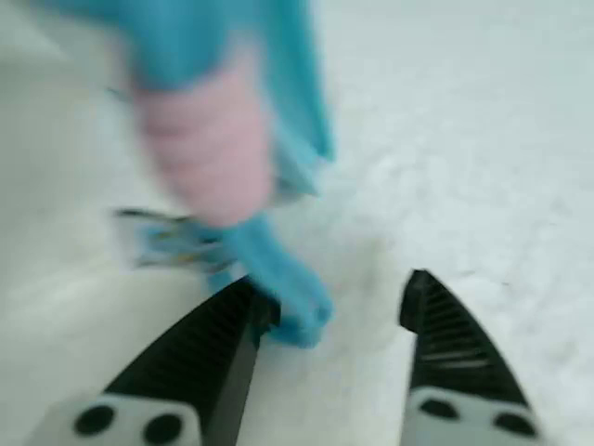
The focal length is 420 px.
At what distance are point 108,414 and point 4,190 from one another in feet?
0.497

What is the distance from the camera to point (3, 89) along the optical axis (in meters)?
0.203

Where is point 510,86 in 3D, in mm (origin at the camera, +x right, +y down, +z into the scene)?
(102, -68, 211)

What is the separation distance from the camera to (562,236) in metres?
0.172

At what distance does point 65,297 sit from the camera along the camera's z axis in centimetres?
16.1

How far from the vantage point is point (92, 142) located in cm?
19.5

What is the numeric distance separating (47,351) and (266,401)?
82 mm

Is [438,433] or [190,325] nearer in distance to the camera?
[438,433]

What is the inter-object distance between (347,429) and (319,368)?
22mm

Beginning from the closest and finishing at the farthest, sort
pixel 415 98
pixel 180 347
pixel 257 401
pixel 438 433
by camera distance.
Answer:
pixel 438 433
pixel 180 347
pixel 257 401
pixel 415 98

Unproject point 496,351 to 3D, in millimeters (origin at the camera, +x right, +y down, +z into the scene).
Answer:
(42, 28, 93)

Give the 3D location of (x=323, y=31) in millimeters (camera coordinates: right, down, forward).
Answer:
(9, -99, 215)

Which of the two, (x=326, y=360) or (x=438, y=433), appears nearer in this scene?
(x=438, y=433)

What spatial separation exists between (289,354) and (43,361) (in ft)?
0.289

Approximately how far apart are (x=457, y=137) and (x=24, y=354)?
195 mm

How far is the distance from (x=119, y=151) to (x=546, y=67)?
22.0cm

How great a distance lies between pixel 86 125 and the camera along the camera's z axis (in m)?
0.198

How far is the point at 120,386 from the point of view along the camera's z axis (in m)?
0.084

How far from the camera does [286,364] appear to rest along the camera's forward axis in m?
0.152

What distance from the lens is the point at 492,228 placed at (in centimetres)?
17.2

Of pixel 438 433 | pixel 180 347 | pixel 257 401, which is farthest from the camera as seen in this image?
pixel 257 401

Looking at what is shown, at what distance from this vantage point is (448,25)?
0.228m
